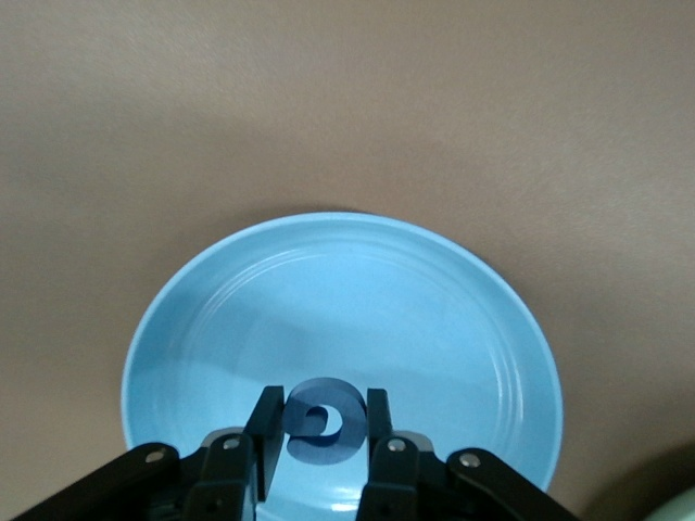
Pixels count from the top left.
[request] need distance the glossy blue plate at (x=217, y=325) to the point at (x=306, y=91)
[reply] 0.114 meters
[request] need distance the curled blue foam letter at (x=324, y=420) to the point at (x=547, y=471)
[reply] 0.108 meters
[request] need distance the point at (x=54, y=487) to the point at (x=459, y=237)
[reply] 0.261 meters
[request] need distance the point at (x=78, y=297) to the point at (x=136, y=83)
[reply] 0.109 meters
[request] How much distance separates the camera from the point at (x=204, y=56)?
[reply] 0.182 meters
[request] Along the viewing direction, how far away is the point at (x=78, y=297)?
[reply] 0.210 meters
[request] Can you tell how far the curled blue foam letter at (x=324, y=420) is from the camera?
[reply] 0.154 meters
